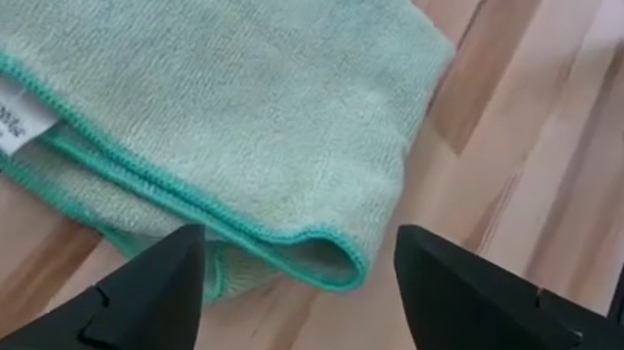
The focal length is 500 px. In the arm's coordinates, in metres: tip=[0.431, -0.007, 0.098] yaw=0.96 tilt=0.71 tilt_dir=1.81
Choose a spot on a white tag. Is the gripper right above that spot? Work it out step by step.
White tag: pixel (3, 112)
Where the gripper would land: (157, 248)
Error right in the picture ≈ -0.060 m
Error up in the picture ≈ 0.045 m
Picture right, in the arm's axes = (cos(yaw), sin(yaw)) = (cos(0.96), sin(0.96)) = (0.574, 0.819)
Picture up, in the arm's axes = (-sin(yaw), cos(yaw)) = (-0.819, 0.574)
Move = error right * picture right + error up * picture up = -0.060 * (0.574, 0.819) + 0.045 * (-0.819, 0.574) = (-0.071, -0.023) m
New position = tip + move = (0.431, -0.007) + (-0.071, -0.023) = (0.360, -0.030) m
Length of the move = sqrt((-0.071)^2 + (-0.023)^2) = 0.075 m
Lined up (within 0.02 m)? 0.075 >= 0.02, so no
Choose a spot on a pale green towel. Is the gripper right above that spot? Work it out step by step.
Pale green towel: pixel (183, 8)
Where the gripper would land: (157, 248)
Error right in the picture ≈ 0.003 m
Error up in the picture ≈ 0.099 m
Picture right, in the arm's axes = (cos(yaw), sin(yaw)) = (cos(0.96), sin(0.96)) = (0.574, 0.819)
Picture up, in the arm's axes = (-sin(yaw), cos(yaw)) = (-0.819, 0.574)
Move = error right * picture right + error up * picture up = 0.003 * (0.574, 0.819) + 0.099 * (-0.819, 0.574) = (-0.079, 0.059) m
New position = tip + move = (0.431, -0.007) + (-0.079, 0.059) = (0.352, 0.052) m
Length of the move = sqrt((-0.079)^2 + 0.059^2) = 0.099 m
Lined up (within 0.02 m)? 0.099 >= 0.02, so no
